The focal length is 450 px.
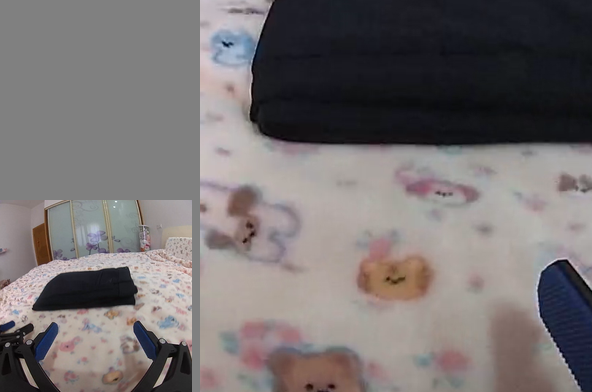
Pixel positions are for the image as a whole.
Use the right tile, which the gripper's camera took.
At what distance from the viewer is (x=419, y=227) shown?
0.149 meters

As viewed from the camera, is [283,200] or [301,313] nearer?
[301,313]

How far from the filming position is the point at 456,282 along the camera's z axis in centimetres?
13.3

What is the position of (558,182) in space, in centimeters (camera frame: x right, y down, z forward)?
(6.9, -0.4, 18.2)

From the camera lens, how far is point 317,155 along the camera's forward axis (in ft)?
0.569

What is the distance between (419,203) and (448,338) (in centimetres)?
5.5

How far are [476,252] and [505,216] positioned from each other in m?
0.024

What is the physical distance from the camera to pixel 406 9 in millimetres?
214

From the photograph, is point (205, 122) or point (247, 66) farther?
point (247, 66)

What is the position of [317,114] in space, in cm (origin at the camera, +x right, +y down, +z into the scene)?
(-3.2, -3.3, 17.9)

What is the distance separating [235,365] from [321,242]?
4.9 centimetres

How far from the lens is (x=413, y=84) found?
0.609 ft

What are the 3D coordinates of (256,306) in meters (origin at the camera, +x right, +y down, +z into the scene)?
(-0.038, 0.031, 0.117)

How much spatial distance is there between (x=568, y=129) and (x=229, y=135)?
0.154 m

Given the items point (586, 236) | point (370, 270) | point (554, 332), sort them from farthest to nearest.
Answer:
point (586, 236)
point (370, 270)
point (554, 332)

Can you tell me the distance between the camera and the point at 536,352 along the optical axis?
4.63 inches

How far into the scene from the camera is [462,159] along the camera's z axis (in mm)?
186

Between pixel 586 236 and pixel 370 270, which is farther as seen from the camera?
pixel 586 236

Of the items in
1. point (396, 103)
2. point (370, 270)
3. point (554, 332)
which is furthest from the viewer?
point (396, 103)

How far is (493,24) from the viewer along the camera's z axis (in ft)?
0.708

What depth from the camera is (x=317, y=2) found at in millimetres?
215

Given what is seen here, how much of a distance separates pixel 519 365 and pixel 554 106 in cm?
12.5

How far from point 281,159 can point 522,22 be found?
15.2cm
